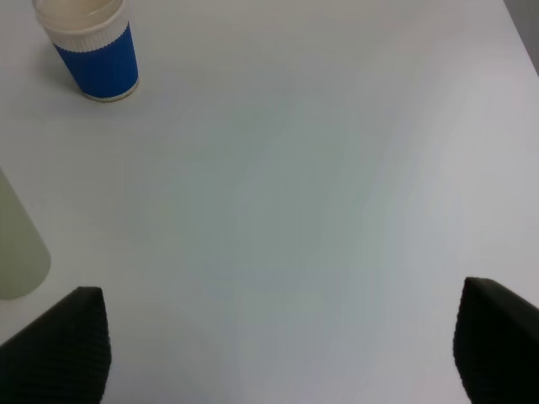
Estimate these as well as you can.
Check which is nearer my gripper tips — the blue cup at 93,51 or the green cup at 18,253.
a. the blue cup
b. the green cup
Answer: b
